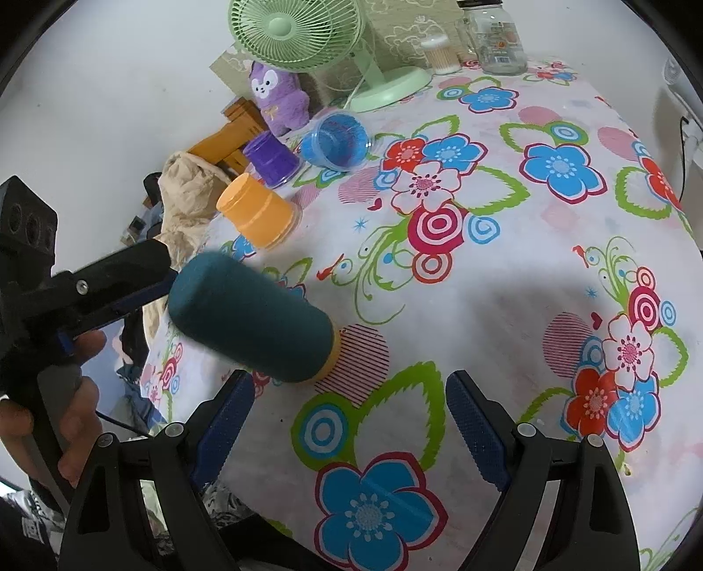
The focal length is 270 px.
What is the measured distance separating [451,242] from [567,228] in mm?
90

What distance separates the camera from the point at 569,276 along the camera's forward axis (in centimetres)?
12.6

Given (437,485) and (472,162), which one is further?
(472,162)

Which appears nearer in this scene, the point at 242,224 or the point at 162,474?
the point at 162,474

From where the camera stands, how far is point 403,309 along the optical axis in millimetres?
181

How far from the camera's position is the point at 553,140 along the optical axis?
0.555ft

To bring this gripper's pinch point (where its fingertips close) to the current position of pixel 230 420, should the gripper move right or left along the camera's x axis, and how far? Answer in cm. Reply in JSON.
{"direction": "left", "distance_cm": 4.5}

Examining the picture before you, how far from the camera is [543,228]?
0.148m

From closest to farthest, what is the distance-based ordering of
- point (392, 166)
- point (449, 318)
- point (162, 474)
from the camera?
point (162, 474), point (449, 318), point (392, 166)

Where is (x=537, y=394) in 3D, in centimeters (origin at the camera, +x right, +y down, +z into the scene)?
(10.0, 5.0, 11.2)

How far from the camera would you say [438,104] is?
0.944 ft

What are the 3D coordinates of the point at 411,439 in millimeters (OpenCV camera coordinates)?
(36, 79, 138)

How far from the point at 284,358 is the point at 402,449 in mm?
88

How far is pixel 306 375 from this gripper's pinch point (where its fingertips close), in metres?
0.055

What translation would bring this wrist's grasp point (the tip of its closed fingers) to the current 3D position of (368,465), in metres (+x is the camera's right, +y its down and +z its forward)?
(0.011, 0.063, 0.013)

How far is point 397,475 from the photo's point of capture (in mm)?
130

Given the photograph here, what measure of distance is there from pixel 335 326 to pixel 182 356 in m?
0.256

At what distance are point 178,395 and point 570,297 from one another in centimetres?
40.7

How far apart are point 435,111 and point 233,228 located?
35.7 cm

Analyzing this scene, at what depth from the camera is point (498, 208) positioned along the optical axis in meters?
0.174

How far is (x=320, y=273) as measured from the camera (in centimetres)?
24.0

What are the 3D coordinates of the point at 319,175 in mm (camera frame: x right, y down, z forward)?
(-40, -169, 337)

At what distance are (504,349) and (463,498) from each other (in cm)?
8.7

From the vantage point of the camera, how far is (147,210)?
1.104m

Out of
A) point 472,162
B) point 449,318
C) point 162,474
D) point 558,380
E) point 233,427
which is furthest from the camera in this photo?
point 472,162

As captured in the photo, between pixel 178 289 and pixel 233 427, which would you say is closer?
pixel 233 427

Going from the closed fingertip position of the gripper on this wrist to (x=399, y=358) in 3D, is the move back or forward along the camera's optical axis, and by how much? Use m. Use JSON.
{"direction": "forward", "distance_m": 0.037}
